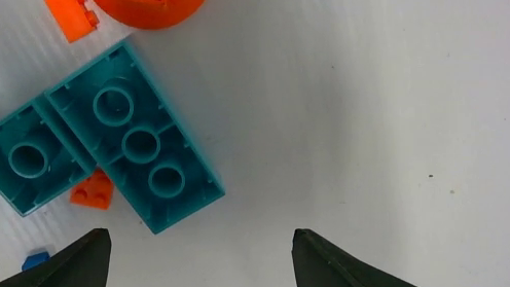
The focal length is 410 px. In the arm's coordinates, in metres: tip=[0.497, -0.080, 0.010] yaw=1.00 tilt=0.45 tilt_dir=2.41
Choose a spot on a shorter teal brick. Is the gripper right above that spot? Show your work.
Shorter teal brick: pixel (24, 157)
Where the gripper would land: (194, 207)
Offset right in the picture ≈ -0.060 m
Offset up in the picture ≈ 0.031 m
Picture right, in the arm's axes = (cos(yaw), sin(yaw)) = (cos(1.00), sin(1.00)) = (0.540, 0.841)
Picture up, in the arm's axes = (-sin(yaw), cos(yaw)) = (-0.841, 0.540)
Move = offset right × picture right + offset up × picture up = -0.060 × (0.540, 0.841) + 0.031 × (-0.841, 0.540) = (-0.058, -0.034) m
New position = tip + move = (0.497, -0.080) + (-0.058, -0.034) = (0.439, -0.114) m
Distance to move = √((-0.058)² + (-0.034)²) = 0.067 m
Lined up (within 0.02 m)? 0.067 ≥ 0.02, so no
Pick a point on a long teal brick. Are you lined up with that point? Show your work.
Long teal brick: pixel (140, 149)
Where the gripper would land: (194, 207)
Offset right in the picture ≈ -0.020 m
Offset up in the picture ≈ 0.033 m
Picture right, in the arm's axes = (cos(yaw), sin(yaw)) = (cos(1.00), sin(1.00)) = (0.540, 0.841)
Picture up, in the arm's axes = (-sin(yaw), cos(yaw)) = (-0.841, 0.540)
Move = offset right × picture right + offset up × picture up = -0.020 × (0.540, 0.841) + 0.033 × (-0.841, 0.540) = (-0.039, 0.001) m
New position = tip + move = (0.497, -0.080) + (-0.039, 0.001) = (0.458, -0.079) m
Distance to move = √((-0.039)² + 0.001²) = 0.039 m
Lined up (within 0.02 m)? 0.039 ≥ 0.02, so no
